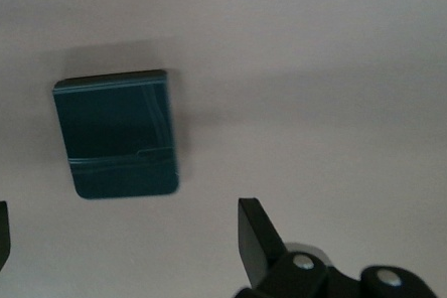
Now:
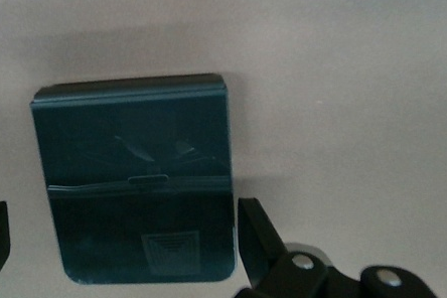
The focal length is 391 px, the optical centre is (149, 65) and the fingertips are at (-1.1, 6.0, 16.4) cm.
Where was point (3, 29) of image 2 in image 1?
[36, 38]
